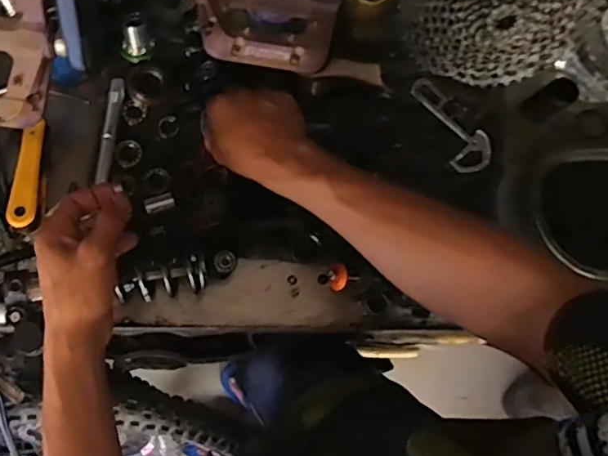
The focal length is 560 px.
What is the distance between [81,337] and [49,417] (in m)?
0.06

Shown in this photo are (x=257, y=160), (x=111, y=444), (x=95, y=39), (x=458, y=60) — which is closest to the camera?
(x=95, y=39)

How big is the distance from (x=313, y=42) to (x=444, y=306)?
0.23 meters

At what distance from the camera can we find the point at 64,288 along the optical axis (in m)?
0.40

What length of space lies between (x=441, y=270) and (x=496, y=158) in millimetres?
286

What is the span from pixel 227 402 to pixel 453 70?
3.186ft

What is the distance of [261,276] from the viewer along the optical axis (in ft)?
2.00

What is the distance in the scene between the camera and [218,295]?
1.964ft

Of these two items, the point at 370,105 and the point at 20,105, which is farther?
the point at 370,105

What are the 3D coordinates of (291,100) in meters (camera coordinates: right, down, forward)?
(-0.016, -0.127, 0.555)

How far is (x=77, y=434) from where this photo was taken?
38.1cm

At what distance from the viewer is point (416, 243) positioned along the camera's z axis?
18.48 inches

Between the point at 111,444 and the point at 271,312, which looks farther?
the point at 271,312

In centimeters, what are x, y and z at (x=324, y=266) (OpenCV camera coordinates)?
(1.7, 4.0, 61.4)

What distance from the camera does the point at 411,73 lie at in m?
0.70

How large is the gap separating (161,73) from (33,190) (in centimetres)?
20.0

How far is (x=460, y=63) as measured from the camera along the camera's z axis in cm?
69.3

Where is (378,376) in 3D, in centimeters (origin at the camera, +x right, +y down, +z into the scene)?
(8.2, 17.7, 71.1)

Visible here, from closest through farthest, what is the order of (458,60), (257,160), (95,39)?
(95,39) < (257,160) < (458,60)

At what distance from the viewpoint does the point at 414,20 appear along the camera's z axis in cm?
66.3

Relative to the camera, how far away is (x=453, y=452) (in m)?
0.36

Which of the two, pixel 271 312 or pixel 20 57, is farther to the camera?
pixel 271 312

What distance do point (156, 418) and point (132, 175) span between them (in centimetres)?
37.2
